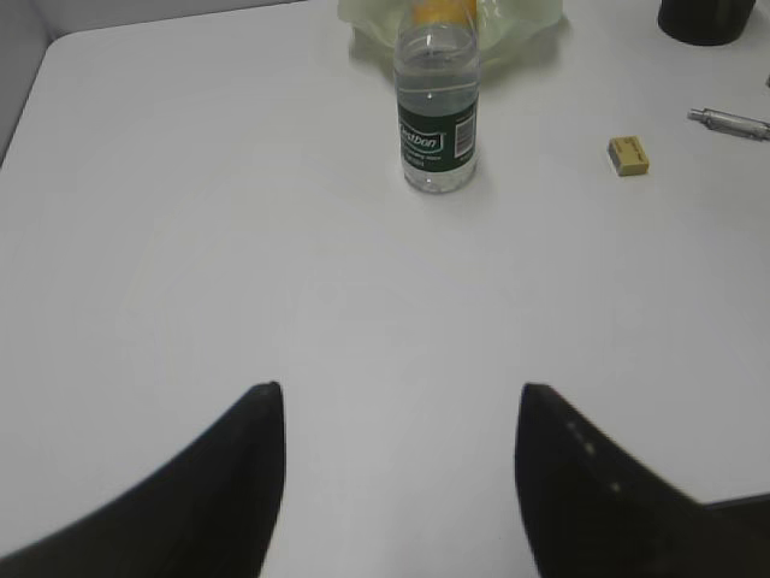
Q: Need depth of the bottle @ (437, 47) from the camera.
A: 37.9 cm
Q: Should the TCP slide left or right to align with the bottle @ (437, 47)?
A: right
